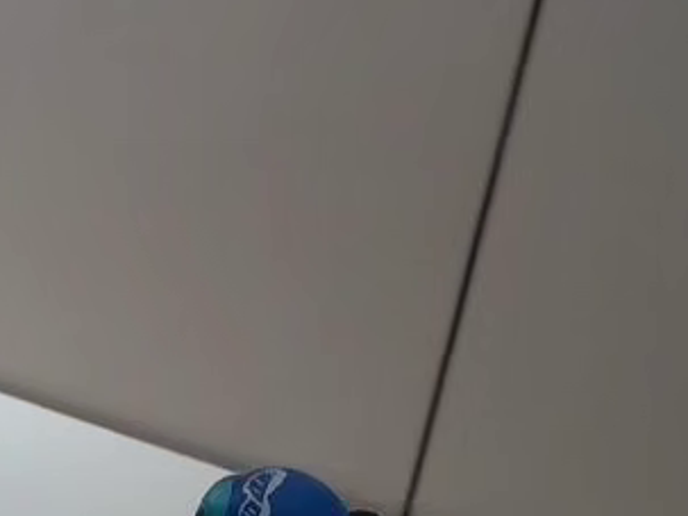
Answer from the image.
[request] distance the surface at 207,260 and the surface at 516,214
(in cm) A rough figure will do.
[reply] approximately 17 cm
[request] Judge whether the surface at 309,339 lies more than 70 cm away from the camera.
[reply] no
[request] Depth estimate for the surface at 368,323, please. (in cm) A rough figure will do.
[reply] approximately 49 cm
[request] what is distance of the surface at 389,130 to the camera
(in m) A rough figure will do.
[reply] approximately 0.45 m
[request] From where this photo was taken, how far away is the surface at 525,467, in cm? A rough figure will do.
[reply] approximately 49 cm
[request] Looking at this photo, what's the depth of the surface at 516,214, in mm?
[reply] approximately 448 mm
